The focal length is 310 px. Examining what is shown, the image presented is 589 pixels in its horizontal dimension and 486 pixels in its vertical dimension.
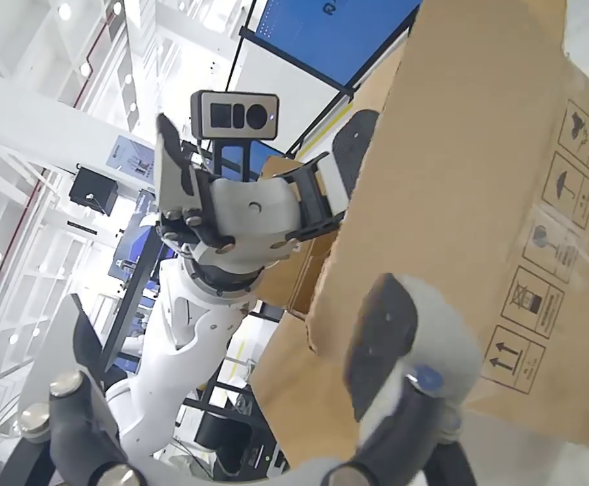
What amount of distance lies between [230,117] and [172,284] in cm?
16.0

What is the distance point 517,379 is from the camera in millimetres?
214

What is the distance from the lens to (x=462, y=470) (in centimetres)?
7.7

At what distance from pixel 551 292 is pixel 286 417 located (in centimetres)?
25.9

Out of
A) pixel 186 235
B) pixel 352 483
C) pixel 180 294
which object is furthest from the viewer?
pixel 180 294

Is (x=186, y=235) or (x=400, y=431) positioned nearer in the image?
(x=400, y=431)

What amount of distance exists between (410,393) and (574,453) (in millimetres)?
312

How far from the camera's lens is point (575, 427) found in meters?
0.240

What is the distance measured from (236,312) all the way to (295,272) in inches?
7.75

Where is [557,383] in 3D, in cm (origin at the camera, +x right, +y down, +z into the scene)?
(18.7, 10.0, 22.9)

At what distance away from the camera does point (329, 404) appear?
0.283m

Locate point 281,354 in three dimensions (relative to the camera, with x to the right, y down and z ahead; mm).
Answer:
(-17, 156, 419)

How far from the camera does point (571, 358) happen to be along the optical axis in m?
0.232

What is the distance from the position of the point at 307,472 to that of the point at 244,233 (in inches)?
5.55

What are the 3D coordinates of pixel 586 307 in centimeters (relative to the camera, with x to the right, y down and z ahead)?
(20.6, 4.6, 23.3)

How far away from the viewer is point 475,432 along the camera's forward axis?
33.5 cm

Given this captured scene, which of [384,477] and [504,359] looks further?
[504,359]

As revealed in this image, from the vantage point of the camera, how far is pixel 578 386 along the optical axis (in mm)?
238

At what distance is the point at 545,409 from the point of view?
0.227 metres

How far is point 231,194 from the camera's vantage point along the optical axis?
0.616 feet

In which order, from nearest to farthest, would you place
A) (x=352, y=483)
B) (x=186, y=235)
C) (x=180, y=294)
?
1. (x=352, y=483)
2. (x=186, y=235)
3. (x=180, y=294)

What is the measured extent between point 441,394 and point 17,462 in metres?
0.096
